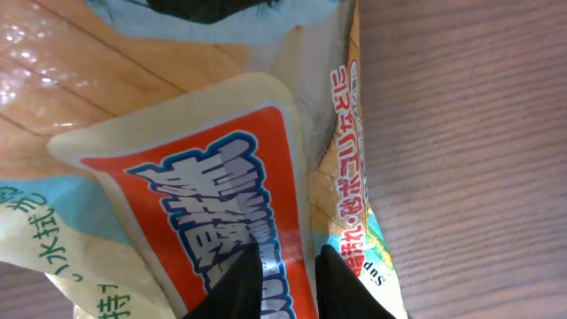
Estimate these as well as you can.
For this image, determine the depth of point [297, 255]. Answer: About 0.103 m
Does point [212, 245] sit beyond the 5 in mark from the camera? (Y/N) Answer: N
